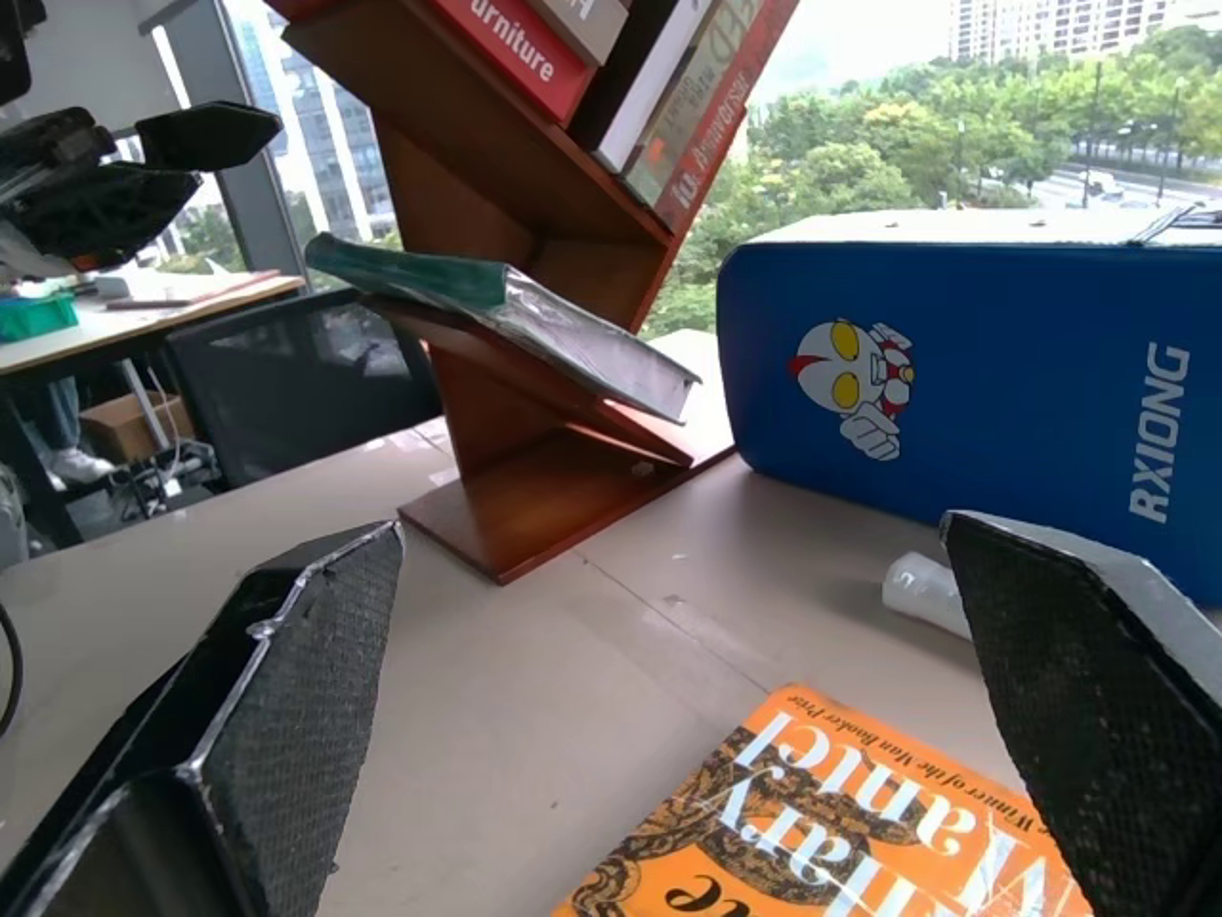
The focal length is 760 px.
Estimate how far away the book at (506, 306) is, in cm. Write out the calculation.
Physical size ≈ 3.2 cm
Edge pixels: (496, 331), (522, 272)
Size in the image = √((522 − 496)² + (331 − 272)²) = 64 px
Distance = focal length × physical size ÷ size in the image = 760 × 3.2 ÷ 64 = 38.0 cm
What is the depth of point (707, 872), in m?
0.25
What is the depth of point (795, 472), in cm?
50.2
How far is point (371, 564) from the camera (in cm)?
9.2
